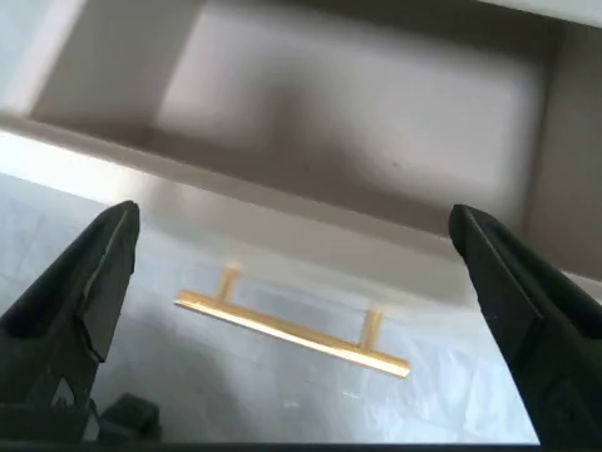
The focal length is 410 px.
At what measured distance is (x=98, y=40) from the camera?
25.9cm

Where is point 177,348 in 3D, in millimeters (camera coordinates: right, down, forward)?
(-206, 203, 673)

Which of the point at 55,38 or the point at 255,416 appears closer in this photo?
the point at 55,38

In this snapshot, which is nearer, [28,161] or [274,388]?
[28,161]

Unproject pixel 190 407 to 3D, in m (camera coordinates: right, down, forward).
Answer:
(-0.180, 0.293, 0.656)

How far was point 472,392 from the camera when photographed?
68.4 cm

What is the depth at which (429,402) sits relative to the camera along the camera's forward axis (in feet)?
2.220

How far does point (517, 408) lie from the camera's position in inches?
26.90

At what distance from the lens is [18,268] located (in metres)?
0.700

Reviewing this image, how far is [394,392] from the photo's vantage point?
0.678 metres

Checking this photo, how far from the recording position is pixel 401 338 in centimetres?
68.7

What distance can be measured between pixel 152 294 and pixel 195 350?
4.74 inches

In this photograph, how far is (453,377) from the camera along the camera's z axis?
0.689m

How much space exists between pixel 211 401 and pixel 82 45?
571mm

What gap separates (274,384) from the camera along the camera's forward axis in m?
0.667

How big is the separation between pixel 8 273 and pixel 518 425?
0.892m

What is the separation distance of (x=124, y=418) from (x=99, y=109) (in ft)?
1.711

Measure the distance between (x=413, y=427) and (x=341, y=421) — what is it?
0.111 meters

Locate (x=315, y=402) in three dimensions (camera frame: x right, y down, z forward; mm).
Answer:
(22, 282, 664)

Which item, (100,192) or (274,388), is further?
(274,388)

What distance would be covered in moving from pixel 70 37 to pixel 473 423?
73.1cm
